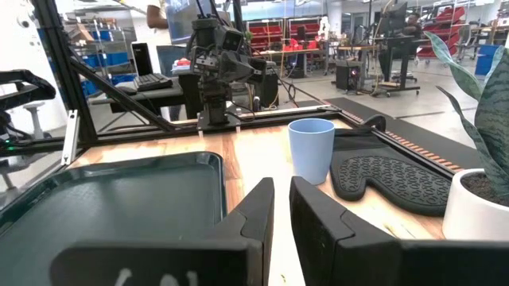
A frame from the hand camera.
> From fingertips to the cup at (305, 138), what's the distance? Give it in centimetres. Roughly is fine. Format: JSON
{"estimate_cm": 32}
